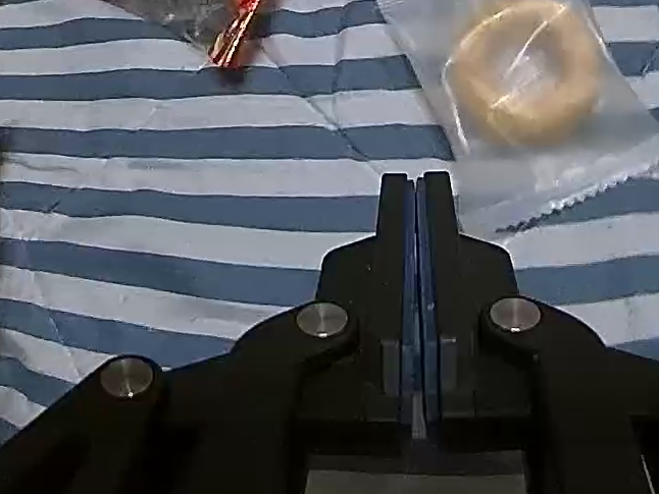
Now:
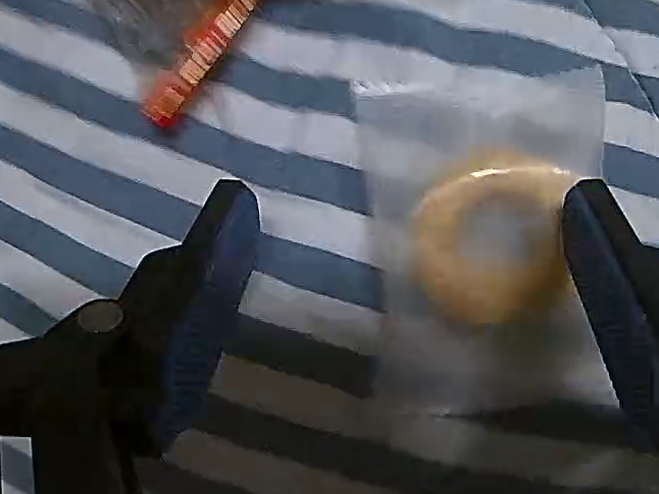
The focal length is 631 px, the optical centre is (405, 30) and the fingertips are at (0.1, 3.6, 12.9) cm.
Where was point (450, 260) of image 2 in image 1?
[493, 88]
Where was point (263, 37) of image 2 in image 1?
out of view
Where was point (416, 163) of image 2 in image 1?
[441, 34]
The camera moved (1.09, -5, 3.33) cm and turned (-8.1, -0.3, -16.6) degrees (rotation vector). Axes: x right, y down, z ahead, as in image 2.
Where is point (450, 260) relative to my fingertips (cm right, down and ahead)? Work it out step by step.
In image 1: (493, 88)
Lens distortion: small
Without the rotation = (493, 88) rotated by (8.1, 0.3, 16.6) degrees = (488, 23)
Shift in y = 23 - 260 = -237 px
Pixels from centre = 23 - 30 = -7 px
Depth = (focal length * move down - pixels from centre * move ahead) / shift = (631 * (-5) - (-7) * 3.33) / (-237) = (-3155 - (-23.31)) / (-237) = -3131.69 / (-237) = 13.2 cm
Right of the camera: about 1.0 cm
Down from the camera: about 5.1 cm
Offset = (right, down, depth) - fingertips = (1.0, 5.1, 13.2) - (0.1, 3.6, 12.9) = (0.9, 1.5, 0.3) cm
Is that point where the fingertips would close? maybe
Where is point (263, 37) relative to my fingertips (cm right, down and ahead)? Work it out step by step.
In image 1: out of view, so can't triangulate
Depth by eye: about 15.7 cm
Right of the camera = (x - centre x) * depth / focal length = (263 - 405) * 15.7 / 631 = -3.5 cm
Down from the camera = (y - centre y) * depth / focal length = (37 - 30) * 15.7 / 631 = 0.2 cm
Offset = (right, down, depth) - fingertips = (-3.5, 0.2, 15.7) - (0.1, 3.6, 12.9) = (-3.6, -3.4, 2.8) cm
Is that point where the fingertips would close? no
